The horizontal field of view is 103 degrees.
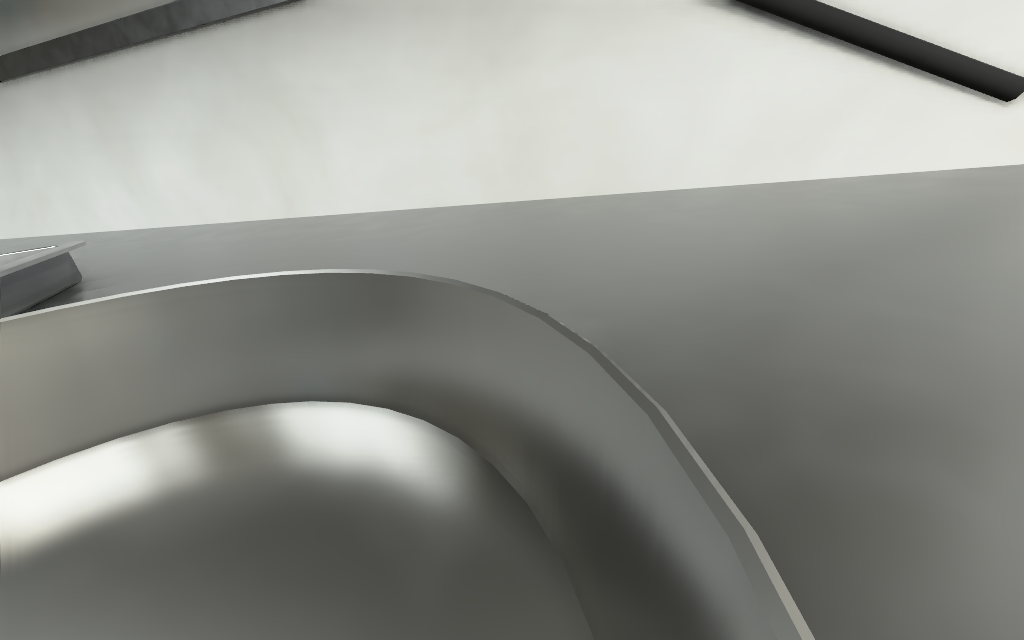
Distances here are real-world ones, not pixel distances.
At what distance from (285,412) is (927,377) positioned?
258 millimetres

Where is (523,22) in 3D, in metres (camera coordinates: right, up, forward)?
(0.019, 0.500, 0.693)

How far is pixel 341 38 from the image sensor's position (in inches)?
31.02

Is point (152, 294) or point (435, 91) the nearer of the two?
point (152, 294)

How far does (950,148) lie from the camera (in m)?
0.61

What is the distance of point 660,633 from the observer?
59 millimetres

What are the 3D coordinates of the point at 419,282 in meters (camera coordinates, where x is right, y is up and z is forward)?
(-0.033, 0.013, 0.145)

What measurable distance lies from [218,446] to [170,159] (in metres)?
1.23

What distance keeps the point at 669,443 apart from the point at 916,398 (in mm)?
153

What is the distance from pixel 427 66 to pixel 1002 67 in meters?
0.86

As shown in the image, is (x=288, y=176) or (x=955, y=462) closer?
(x=955, y=462)

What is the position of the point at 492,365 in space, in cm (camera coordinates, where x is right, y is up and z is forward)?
(-0.6, -1.4, 12.6)

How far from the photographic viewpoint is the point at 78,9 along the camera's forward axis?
925 millimetres

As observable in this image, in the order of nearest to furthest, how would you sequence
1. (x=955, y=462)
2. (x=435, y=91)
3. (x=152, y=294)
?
(x=955, y=462) → (x=152, y=294) → (x=435, y=91)

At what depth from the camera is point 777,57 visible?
24.36 inches

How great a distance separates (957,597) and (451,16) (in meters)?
0.89

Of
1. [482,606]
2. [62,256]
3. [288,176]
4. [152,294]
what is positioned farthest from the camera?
[288,176]

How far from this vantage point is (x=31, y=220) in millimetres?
1287

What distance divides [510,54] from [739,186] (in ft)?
1.46

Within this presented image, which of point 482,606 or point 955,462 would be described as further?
point 955,462

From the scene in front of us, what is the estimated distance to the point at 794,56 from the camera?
0.61 metres

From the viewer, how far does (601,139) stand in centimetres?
73.3

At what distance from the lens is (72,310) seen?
0.16m
